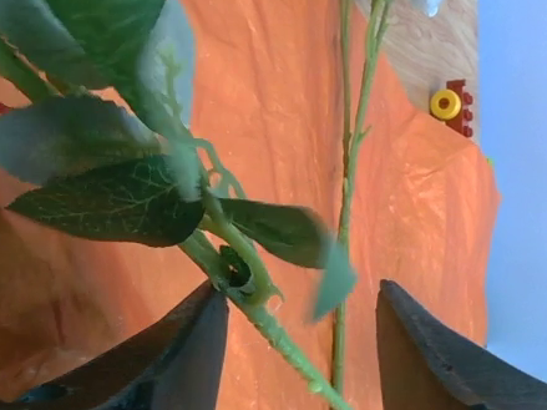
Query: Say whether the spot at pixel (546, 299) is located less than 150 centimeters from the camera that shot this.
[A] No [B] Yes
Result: [B]
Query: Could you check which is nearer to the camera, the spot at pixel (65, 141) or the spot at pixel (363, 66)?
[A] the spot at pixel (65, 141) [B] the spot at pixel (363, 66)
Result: [A]
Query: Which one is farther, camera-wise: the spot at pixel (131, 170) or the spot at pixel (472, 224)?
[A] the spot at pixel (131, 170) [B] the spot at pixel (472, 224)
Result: [B]
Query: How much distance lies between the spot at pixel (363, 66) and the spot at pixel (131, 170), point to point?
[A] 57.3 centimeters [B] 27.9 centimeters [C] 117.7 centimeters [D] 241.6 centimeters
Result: [B]
